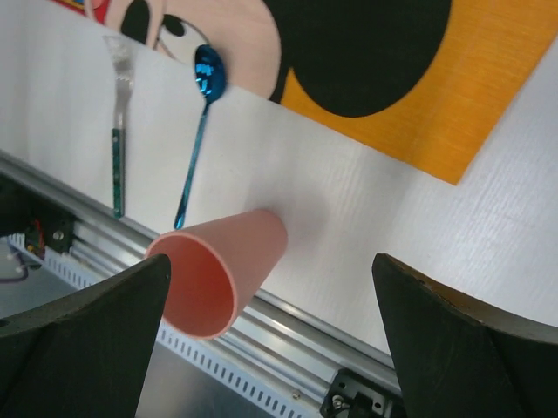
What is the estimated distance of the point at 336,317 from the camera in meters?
0.357

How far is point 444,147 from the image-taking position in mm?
274

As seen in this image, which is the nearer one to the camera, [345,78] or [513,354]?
[513,354]

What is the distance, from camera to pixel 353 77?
289 mm

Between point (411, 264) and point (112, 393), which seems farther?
point (411, 264)

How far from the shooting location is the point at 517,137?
0.839ft

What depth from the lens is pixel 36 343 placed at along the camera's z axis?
0.066 m

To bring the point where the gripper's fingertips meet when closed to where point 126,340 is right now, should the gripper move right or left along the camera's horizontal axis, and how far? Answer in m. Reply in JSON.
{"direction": "left", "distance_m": 0.044}

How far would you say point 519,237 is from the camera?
0.272 meters

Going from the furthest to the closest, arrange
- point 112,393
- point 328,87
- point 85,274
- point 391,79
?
point 85,274
point 328,87
point 391,79
point 112,393

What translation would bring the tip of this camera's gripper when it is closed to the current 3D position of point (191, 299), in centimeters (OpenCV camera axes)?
(-7.2, 5.5, 14.4)

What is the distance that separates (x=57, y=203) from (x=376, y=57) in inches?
18.29

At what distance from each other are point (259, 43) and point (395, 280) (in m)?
0.271

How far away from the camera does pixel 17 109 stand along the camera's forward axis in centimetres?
47.8

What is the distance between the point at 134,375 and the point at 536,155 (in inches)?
11.67

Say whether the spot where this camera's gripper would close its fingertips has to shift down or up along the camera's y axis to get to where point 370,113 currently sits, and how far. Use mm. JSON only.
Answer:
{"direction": "up", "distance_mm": 104}

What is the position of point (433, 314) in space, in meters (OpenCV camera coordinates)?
(0.043, 0.029, 0.094)

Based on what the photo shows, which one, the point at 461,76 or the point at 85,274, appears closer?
the point at 461,76

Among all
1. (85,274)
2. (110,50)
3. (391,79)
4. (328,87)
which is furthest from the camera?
(85,274)

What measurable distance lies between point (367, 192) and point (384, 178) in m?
0.020

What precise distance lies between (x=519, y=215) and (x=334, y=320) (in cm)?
19.6

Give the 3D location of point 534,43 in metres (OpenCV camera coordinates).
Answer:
(0.179, -0.118, 0.236)

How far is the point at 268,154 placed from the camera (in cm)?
34.2

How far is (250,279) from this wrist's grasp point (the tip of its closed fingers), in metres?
0.118

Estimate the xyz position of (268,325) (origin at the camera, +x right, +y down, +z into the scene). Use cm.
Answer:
(-1.3, 13.2, 39.8)

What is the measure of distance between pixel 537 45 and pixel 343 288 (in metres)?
0.250

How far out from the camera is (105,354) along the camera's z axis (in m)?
0.093
